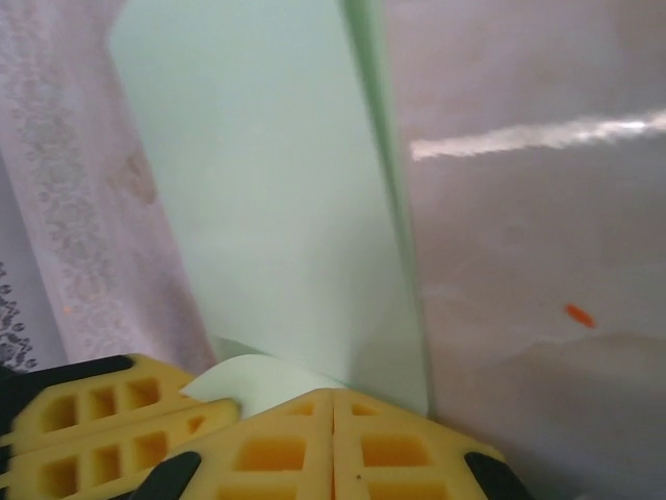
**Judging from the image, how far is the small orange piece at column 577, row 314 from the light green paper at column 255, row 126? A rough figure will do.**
8 cm

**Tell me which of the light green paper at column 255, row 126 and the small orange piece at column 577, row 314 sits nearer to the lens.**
The small orange piece

